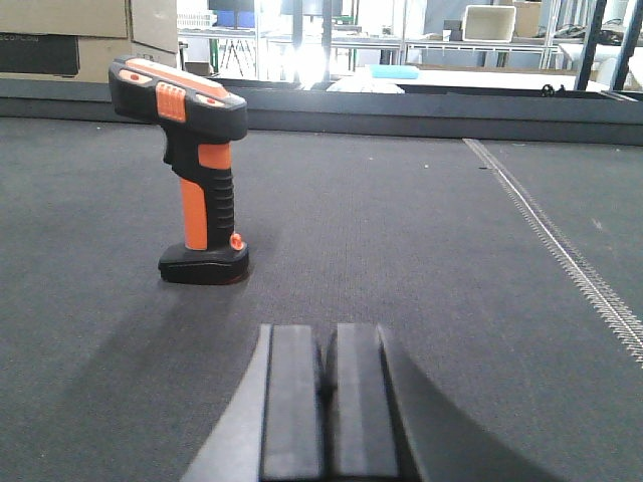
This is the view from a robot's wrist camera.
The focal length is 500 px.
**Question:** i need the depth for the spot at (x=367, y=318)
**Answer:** about 399 mm

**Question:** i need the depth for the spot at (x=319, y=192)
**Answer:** about 678 mm

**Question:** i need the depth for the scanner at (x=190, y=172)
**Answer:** about 410 mm

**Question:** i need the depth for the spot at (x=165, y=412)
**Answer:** about 301 mm

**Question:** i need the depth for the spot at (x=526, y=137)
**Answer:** about 978 mm

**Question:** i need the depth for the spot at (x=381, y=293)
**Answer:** about 435 mm

